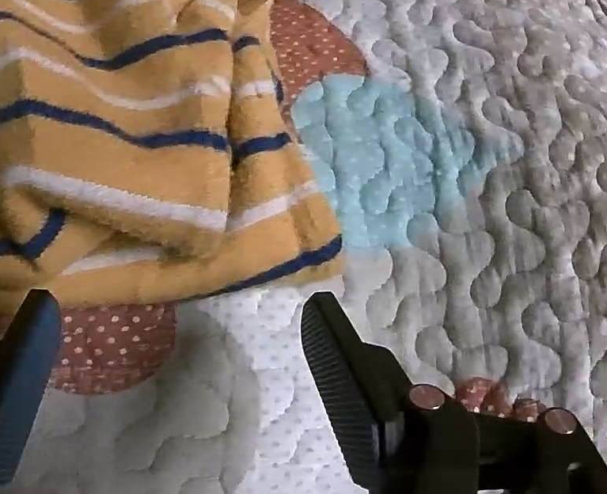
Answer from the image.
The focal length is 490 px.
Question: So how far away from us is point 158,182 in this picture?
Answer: Approximately 11.8 cm.

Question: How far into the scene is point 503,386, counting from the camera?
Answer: Approximately 16.6 cm.

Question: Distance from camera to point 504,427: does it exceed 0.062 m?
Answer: Yep.

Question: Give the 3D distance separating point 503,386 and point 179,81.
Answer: Approximately 15.5 cm.

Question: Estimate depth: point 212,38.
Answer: Approximately 15.0 cm.

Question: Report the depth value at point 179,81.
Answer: Approximately 13.5 cm.

